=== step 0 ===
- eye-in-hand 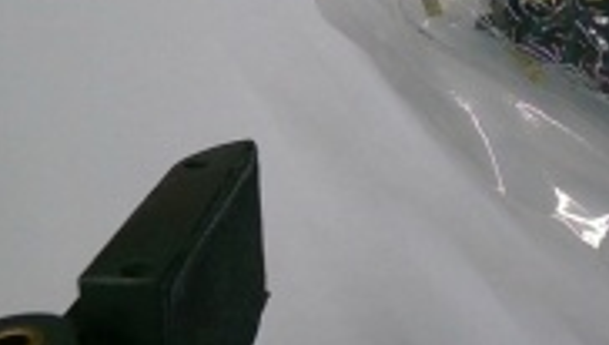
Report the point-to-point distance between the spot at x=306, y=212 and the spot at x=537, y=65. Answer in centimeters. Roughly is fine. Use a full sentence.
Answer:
The actual distance between the spot at x=306, y=212 and the spot at x=537, y=65 is close to 8 cm.
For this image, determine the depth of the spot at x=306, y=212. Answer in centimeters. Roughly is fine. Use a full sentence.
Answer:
The distance from the camera to the spot at x=306, y=212 is 20 cm.
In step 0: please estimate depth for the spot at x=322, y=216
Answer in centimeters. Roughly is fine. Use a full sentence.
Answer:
The depth of the spot at x=322, y=216 is 20 cm.
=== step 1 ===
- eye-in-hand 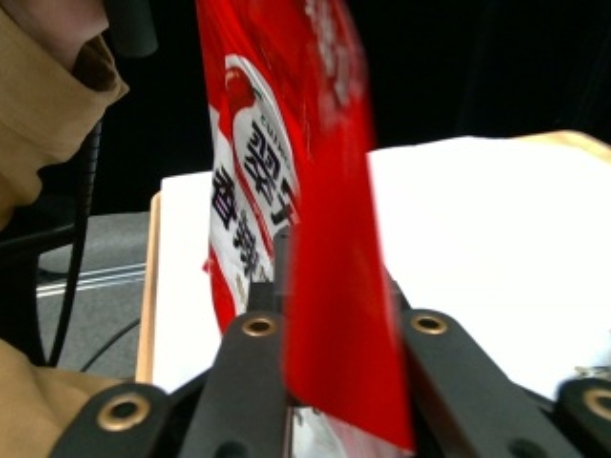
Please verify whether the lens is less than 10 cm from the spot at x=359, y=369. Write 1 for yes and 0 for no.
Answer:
1
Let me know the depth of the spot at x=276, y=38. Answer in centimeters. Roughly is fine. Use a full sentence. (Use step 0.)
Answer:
Along the camera's viewing axis, the spot at x=276, y=38 is 24 cm out.
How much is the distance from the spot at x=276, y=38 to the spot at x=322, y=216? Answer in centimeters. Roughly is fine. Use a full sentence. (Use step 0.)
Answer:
The straight-line distance between the spot at x=276, y=38 and the spot at x=322, y=216 is 7 cm.
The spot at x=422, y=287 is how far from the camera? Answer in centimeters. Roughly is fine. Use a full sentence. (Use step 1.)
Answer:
The distance between the camera and the spot at x=422, y=287 comes out to 34 cm.
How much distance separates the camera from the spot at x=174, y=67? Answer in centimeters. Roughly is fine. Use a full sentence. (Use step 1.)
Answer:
Relative to the camera, the spot at x=174, y=67 sits at a depth of 99 cm.
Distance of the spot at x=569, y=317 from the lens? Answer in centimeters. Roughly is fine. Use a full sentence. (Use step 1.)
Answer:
By my estimate, the spot at x=569, y=317 is 31 cm from the camera.
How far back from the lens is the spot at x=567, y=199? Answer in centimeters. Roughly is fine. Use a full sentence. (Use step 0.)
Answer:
Seen from the camera, the spot at x=567, y=199 lies at a depth of 18 cm.
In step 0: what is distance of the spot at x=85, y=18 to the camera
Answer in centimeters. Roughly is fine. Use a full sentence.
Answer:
From where the picture was taken, the spot at x=85, y=18 is about 26 cm away.
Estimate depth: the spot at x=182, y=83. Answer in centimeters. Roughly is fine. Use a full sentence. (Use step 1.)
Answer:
The range from the camera to the spot at x=182, y=83 is 102 cm.
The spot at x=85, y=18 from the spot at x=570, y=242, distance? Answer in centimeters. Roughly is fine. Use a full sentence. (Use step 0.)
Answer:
The actual distance between the spot at x=85, y=18 and the spot at x=570, y=242 is close to 18 cm.
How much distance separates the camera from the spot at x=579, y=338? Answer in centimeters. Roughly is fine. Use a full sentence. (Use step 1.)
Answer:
The camera is separated from the spot at x=579, y=338 by 29 cm.
